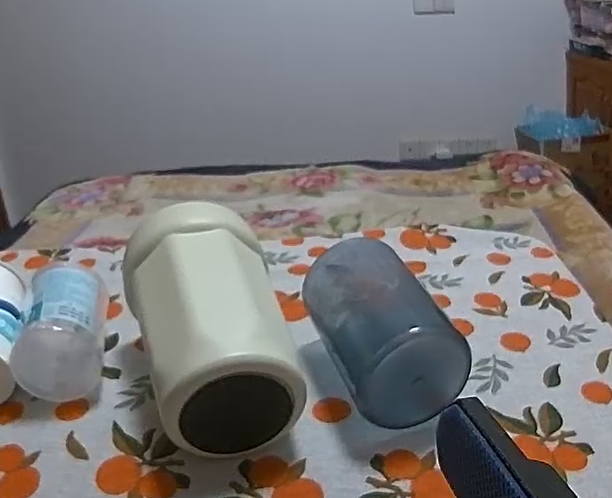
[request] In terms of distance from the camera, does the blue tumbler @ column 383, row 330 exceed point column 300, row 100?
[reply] no
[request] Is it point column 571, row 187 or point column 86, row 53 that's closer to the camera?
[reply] That's point column 571, row 187.
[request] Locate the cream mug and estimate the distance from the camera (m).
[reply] column 217, row 326, 0.25 m
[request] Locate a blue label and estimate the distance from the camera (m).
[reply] column 65, row 297, 0.31 m
